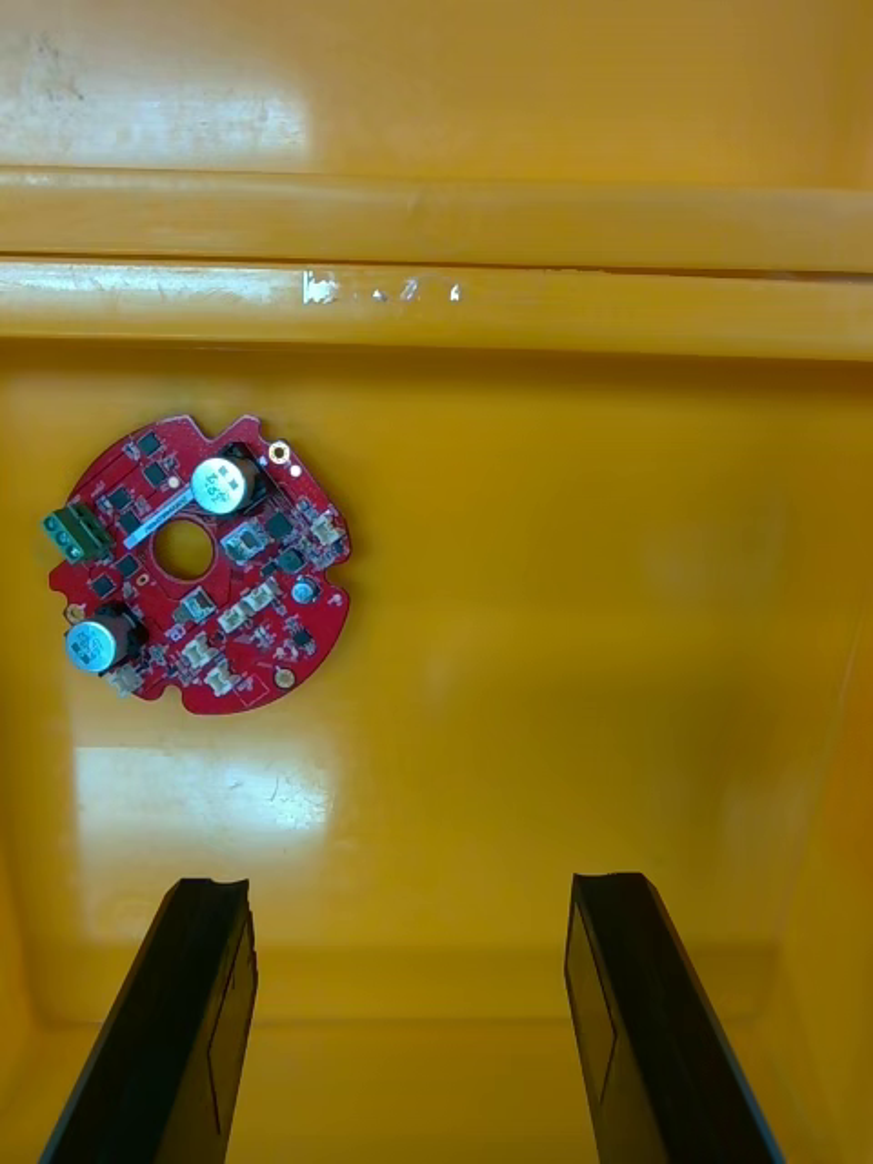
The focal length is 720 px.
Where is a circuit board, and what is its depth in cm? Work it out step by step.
Pixel: (264, 608)
Edges: (197, 426), (197, 712)
Apparent size = 712 − 426 = 286 px
Real size ≈ 8.8 cm
Depth = focal length × real size / apparent size = 720 × 8.8 / 286 = 22.2 cm
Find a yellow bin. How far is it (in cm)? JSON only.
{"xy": [586, 377], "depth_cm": 20.9}
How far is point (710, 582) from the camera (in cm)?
23.1
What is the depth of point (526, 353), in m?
0.151
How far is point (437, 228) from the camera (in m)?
0.138
